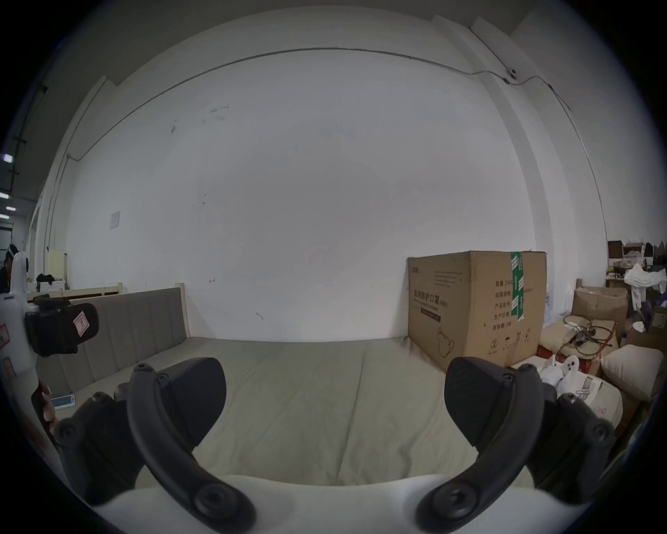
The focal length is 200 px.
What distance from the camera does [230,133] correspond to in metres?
1.151

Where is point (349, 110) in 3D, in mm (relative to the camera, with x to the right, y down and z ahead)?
(121, -1166, 1164)

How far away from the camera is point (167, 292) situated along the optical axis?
3.136ft

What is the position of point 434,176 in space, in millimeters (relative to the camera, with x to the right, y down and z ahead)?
(702, -630, 1169)

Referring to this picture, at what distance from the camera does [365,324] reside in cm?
116.4

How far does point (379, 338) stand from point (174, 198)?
1.794m

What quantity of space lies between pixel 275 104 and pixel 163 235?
1338mm

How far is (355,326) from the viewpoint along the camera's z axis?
45.76 inches

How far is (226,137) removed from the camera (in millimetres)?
1151

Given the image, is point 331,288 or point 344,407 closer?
point 344,407

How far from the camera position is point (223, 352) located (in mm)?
917

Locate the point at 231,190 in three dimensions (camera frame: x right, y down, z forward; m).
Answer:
(-0.684, -0.515, 1.151)

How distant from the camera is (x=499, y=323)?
55.2 centimetres

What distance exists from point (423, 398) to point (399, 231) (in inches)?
36.77

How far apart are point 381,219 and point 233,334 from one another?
1.203 meters

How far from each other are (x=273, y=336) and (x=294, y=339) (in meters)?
0.132

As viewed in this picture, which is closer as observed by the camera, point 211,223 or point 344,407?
point 344,407

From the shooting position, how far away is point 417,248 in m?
1.170

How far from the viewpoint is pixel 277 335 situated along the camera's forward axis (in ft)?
3.774

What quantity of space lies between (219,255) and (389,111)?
5.303 ft
